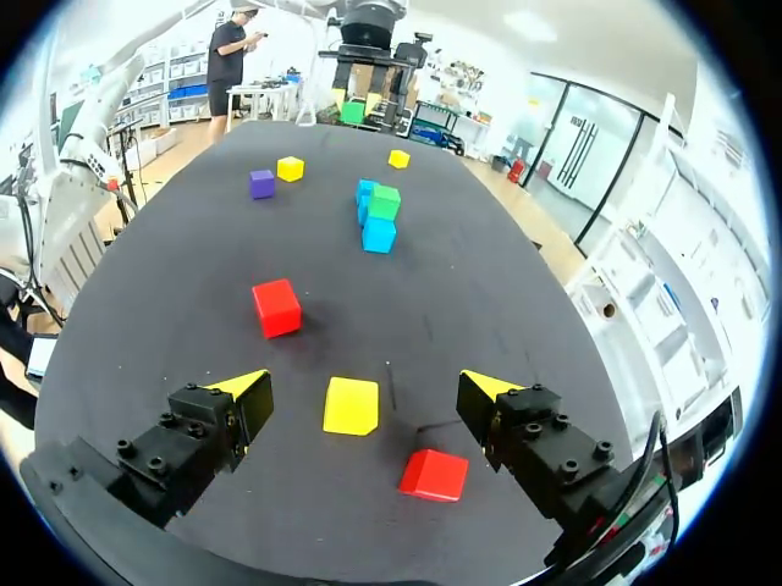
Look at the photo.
Assuming the camera doesn't move, which way should the purple cube at (262, 180) be pushed sideways so it sits in the horizontal centre of the image?

right

To get the red cube at (277, 305) to the purple cube at (262, 180), which way does it have to go in the frame: down or up?

up

In image coordinates, must the purple cube at (262, 180) move up or down to reach the yellow cube at (351, 399)?

down

Horizontal position check: is the purple cube at (262, 180) right or left of the green cube at (384, 202) in the image?

left

For moving the yellow cube at (351, 399) to the green cube at (384, 202), state the direction in the image: up or down.

up

If the robot picked up the yellow cube at (351, 399) and carried it to the purple cube at (262, 180), would that object end up farther from the camera or closer to it than where it started?

farther

If the robot picked up the yellow cube at (351, 399) and set it down at the green cube at (384, 202), would the object move farther from the camera or closer to the camera?

farther

